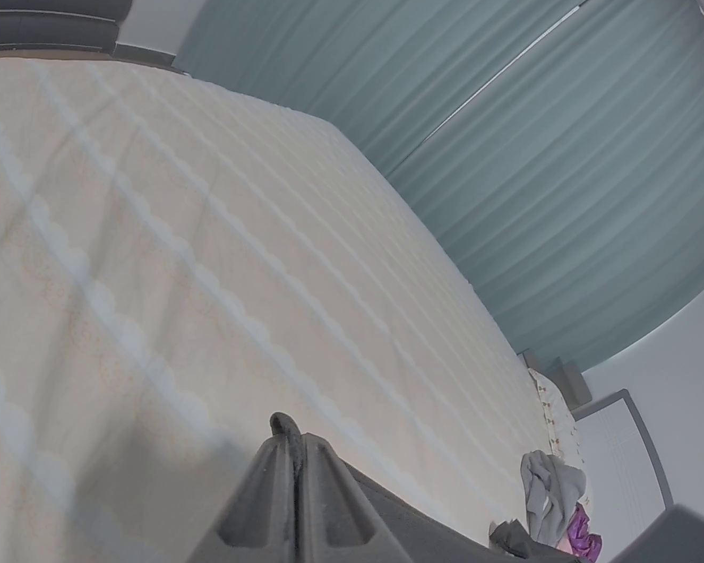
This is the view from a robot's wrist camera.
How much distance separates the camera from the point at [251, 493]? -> Looks like 5.6 centimeters.
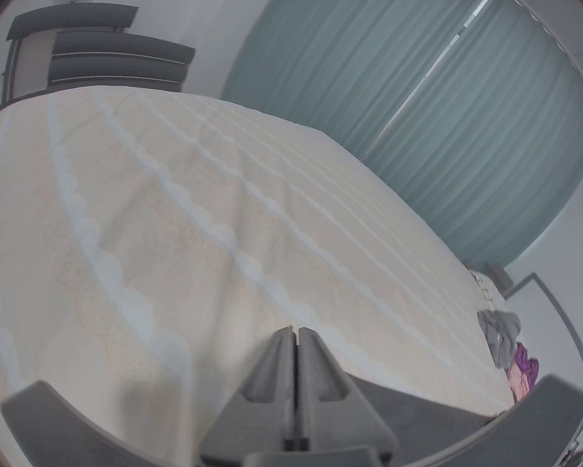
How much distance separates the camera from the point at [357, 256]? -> Looks like 22.8 centimeters.
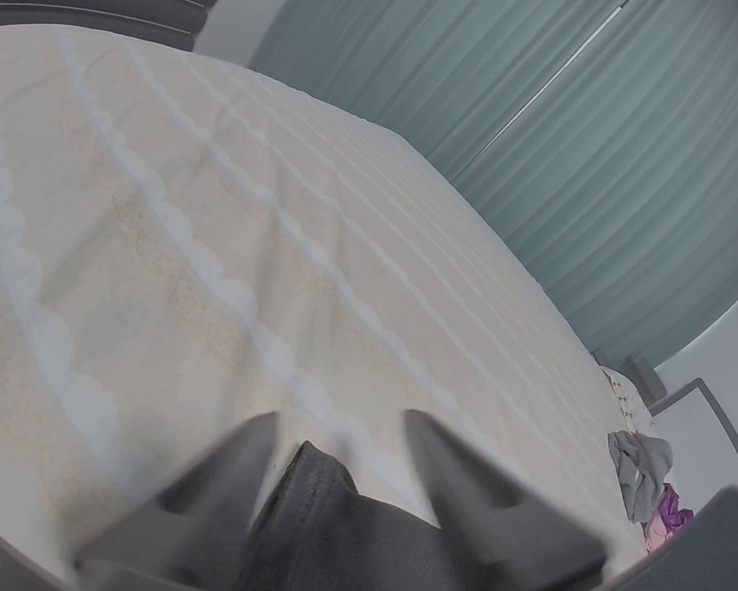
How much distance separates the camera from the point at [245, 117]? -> Looks like 25.7 centimeters.
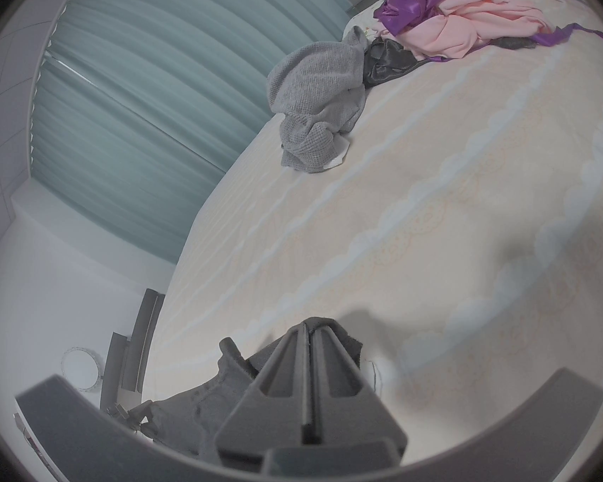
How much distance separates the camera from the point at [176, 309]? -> Looks like 50.3 centimeters.
